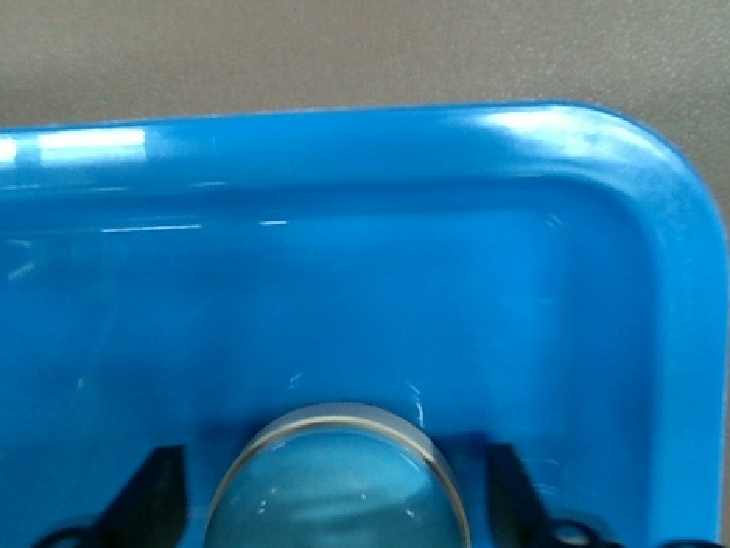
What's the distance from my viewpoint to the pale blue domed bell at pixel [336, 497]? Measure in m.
0.124m.
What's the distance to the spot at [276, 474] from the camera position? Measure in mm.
130mm.
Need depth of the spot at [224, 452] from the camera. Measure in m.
0.161m.
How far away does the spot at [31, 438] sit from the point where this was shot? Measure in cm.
16.4cm.
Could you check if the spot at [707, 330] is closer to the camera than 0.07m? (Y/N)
N.
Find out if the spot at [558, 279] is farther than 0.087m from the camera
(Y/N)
Y.
